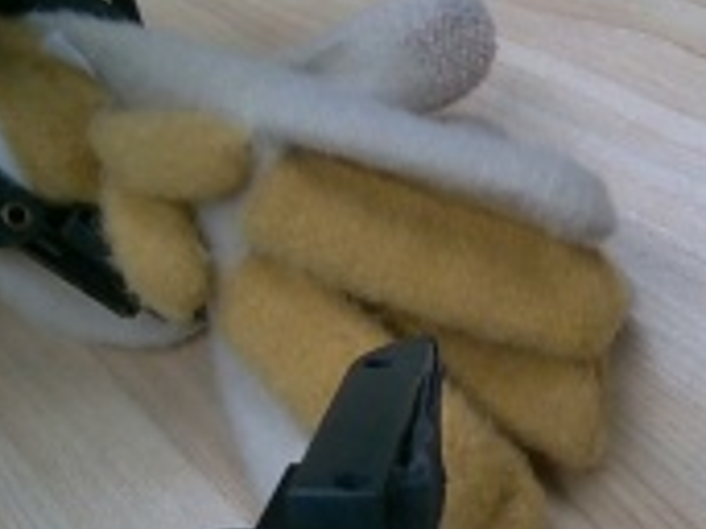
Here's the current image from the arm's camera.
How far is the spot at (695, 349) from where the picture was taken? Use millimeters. 167 mm, roughly.
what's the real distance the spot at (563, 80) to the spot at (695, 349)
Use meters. Best guess: 0.082 m.
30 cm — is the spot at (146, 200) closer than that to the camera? Yes
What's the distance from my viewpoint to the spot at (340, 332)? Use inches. It's roughly 6.4 in from the lens.
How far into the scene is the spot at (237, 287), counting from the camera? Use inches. 6.7 in from the camera.
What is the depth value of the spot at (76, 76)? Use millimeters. Depth: 181 mm.
